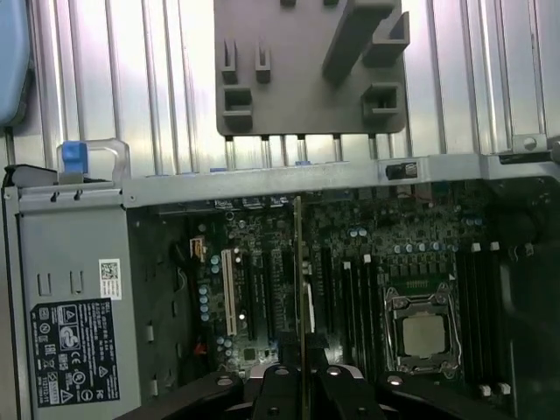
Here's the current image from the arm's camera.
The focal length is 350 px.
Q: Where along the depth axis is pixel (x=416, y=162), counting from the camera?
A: Around 21.6cm.
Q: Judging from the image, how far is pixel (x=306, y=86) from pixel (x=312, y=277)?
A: Around 20.7cm, point to point.
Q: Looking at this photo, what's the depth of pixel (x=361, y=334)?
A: Pixel (x=361, y=334) sits about 36.4cm away.
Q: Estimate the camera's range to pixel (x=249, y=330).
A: The camera is 35.7cm from pixel (x=249, y=330).
